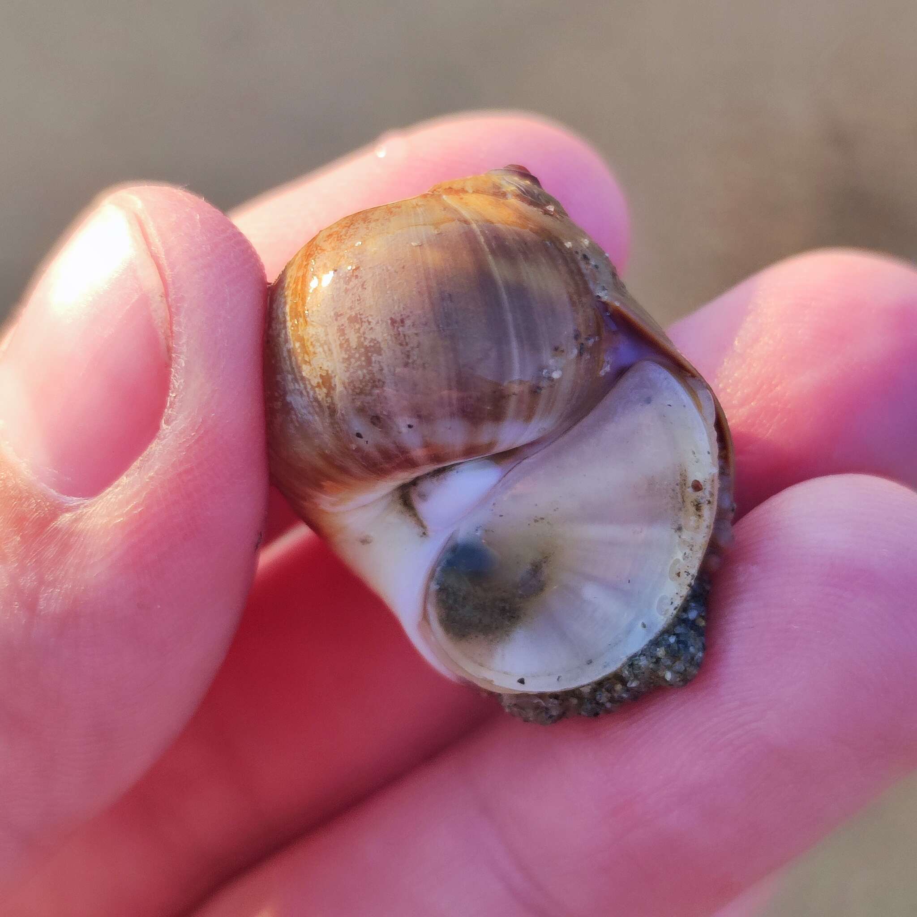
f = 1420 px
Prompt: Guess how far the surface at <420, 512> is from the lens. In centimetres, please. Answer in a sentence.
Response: Looking through the camera, the surface at <420, 512> is about 8.6 centimetres away.

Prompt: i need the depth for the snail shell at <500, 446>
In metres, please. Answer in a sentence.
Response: The snail shell at <500, 446> appears at a camera distance of 0.082 metres.

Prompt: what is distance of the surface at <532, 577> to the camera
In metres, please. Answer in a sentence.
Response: The surface at <532, 577> sits 0.086 metres from the camera.

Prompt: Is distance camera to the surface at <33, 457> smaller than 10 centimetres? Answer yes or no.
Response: yes

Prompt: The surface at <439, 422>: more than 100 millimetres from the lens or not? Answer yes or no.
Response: no

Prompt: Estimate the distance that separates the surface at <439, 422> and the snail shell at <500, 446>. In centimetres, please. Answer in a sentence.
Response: The snail shell at <500, 446> lies at a distance from the surface at <439, 422> of about 0.5 centimetres.

